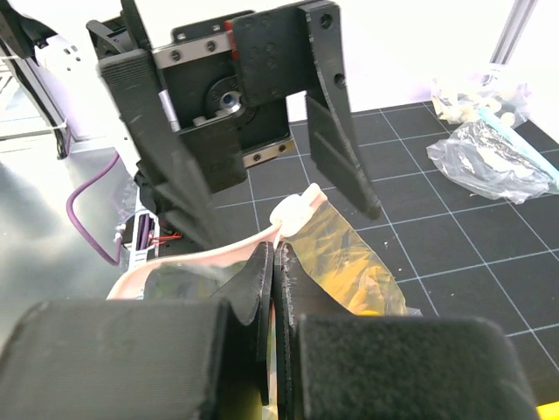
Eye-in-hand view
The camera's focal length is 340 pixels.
Pixel [355, 66] has a depth from the camera of 30.0 inches.
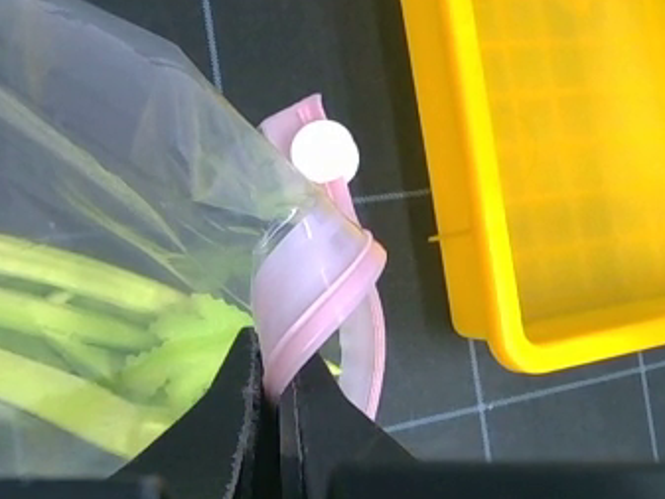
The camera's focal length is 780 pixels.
Pixel [263, 361] has a depth from the camera of 5.0 inches.
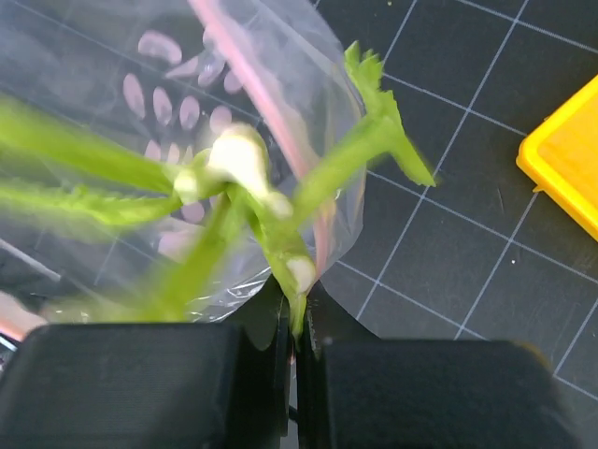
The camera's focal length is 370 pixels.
Pixel [106, 105] has a depth from the camera of 18.6 inches.
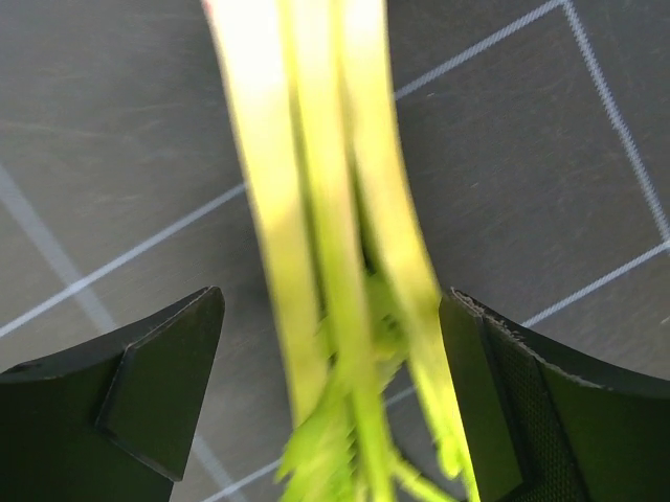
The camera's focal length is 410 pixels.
Pixel [403, 215] has a depth from the camera of 5.6 inches.
